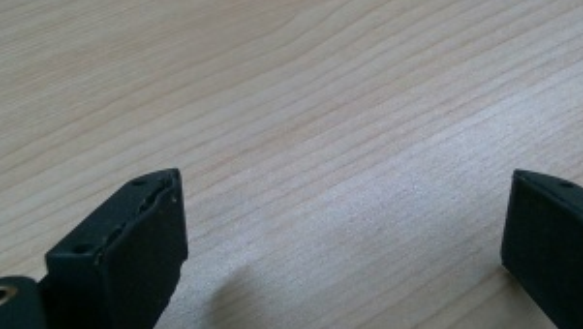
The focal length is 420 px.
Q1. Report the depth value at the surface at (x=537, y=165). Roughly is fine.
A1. 12 cm

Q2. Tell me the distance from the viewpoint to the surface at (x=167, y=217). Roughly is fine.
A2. 9 cm

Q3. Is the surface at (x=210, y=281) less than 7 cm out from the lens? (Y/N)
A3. N

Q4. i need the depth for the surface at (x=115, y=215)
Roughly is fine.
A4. 7 cm

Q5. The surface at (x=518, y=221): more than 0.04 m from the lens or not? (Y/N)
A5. Y

